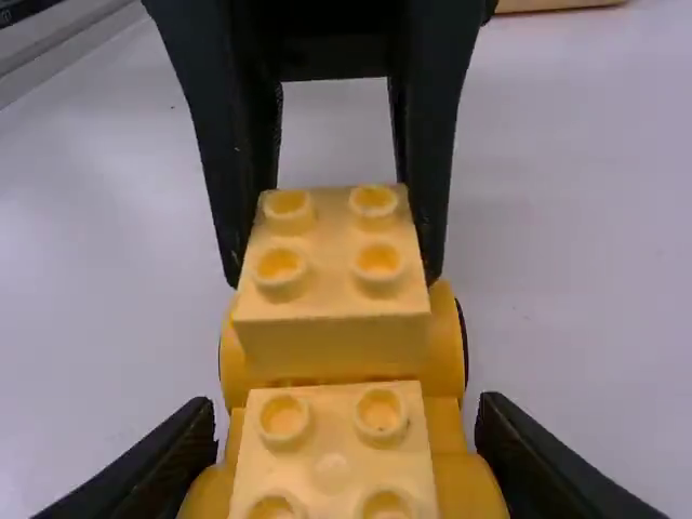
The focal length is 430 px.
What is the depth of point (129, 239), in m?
0.182
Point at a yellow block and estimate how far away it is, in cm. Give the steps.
Location: (330, 451)
Endpoints: (240, 450), (428, 450)
Span in the image = 428 - 240 = 188 px
Actual span ~ 3.2 cm
Depth = focal length * actual span / span in the image = 430 * 3.2 / 188 = 7.3 cm
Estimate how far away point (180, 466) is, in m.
0.073
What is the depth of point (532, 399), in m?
0.113
